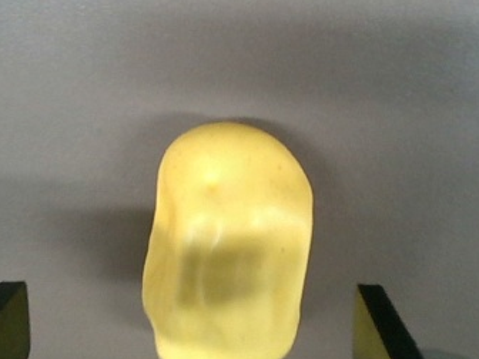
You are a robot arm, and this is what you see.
In the picture from the camera on the wrist, what's the up/down difference between the small oblong yellow-orange potato and the gripper's direction line?
up: 2.3 centimetres
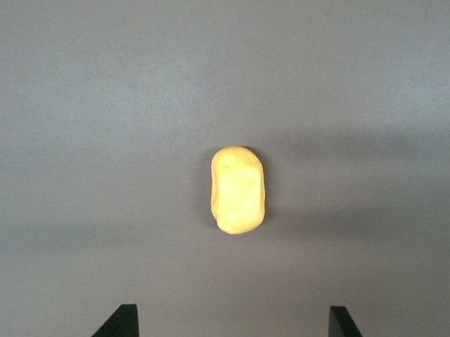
In the picture from the camera on the wrist, what's the up/down difference between the small oblong yellow-orange potato at (237, 191) and the gripper's direction line?
up: 6.1 centimetres
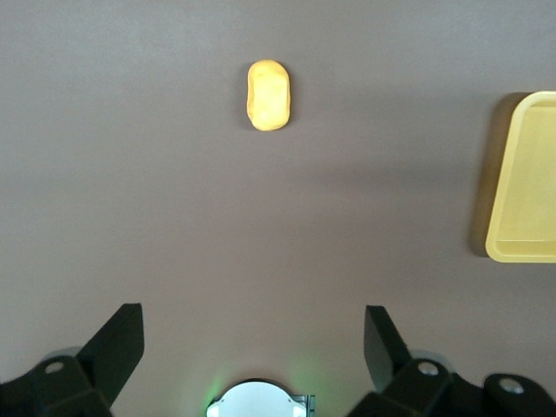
In the picture from the camera on the wrist, what's the up/down difference between the small oblong yellow-orange potato and the gripper's direction line?
up: 17.3 centimetres
